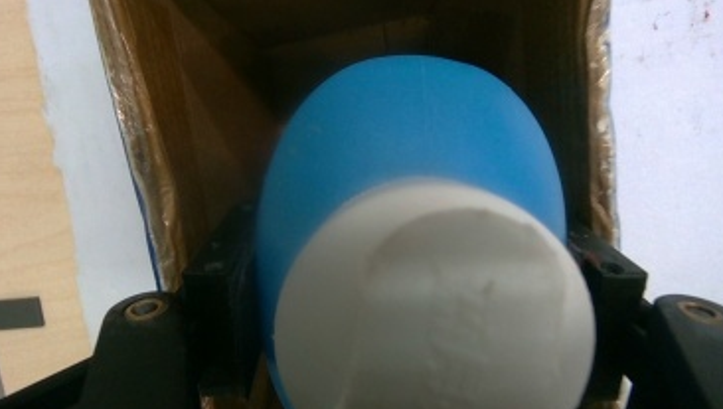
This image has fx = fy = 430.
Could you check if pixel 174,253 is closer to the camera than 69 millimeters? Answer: No.
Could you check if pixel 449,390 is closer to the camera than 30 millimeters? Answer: No.
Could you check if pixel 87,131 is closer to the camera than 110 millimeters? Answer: No.
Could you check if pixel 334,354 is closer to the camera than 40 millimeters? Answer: No.
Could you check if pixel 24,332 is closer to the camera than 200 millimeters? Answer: No.
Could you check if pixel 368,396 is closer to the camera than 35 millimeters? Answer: No.
